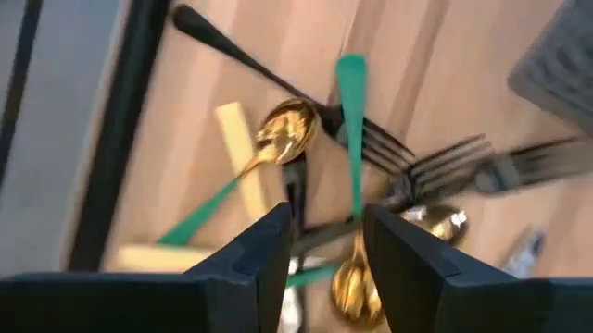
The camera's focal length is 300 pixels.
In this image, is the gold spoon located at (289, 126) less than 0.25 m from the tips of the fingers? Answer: Yes.
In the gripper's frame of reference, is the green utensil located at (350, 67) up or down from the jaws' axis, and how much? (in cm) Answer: Up 5.0 cm.
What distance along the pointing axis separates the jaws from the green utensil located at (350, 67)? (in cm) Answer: Roughly 13.0 cm.
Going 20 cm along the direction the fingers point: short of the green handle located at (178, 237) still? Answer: No.
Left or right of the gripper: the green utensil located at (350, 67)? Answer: Right.
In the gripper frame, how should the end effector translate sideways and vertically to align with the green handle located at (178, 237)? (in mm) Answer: Left 111 mm; down 83 mm.
